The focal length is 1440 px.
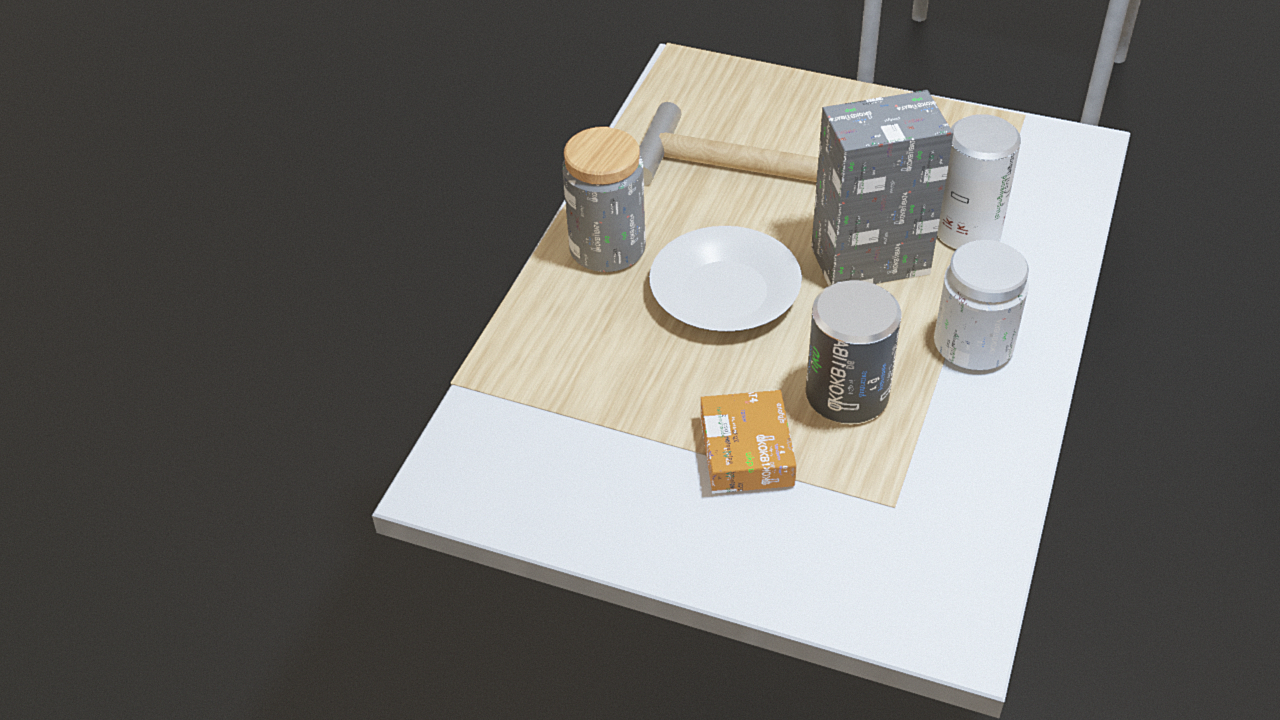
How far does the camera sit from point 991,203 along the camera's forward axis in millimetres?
1352

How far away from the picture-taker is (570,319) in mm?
1354

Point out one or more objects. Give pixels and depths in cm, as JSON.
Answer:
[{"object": "jar", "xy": [982, 304], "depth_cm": 123.3}, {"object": "box", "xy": [747, 441], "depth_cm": 121.0}]

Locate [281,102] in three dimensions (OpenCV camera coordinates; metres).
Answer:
(-0.664, -0.477, 2.664)

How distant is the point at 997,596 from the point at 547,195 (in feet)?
4.84

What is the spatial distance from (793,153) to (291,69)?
154.0 centimetres

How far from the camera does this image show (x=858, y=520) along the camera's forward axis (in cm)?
118.7

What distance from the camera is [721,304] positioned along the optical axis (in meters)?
1.36

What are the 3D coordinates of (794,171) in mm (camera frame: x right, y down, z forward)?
(158, -192, 1468)

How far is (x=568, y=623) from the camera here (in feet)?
6.15

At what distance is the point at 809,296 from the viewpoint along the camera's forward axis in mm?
1366

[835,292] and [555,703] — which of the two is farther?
[555,703]

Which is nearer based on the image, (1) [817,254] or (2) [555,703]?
(1) [817,254]

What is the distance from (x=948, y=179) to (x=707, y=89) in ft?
1.14

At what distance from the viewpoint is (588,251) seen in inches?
54.12

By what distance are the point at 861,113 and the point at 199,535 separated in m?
1.17

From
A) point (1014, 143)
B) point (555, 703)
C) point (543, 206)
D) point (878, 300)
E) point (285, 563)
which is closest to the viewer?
point (878, 300)

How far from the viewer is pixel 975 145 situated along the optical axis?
4.333ft
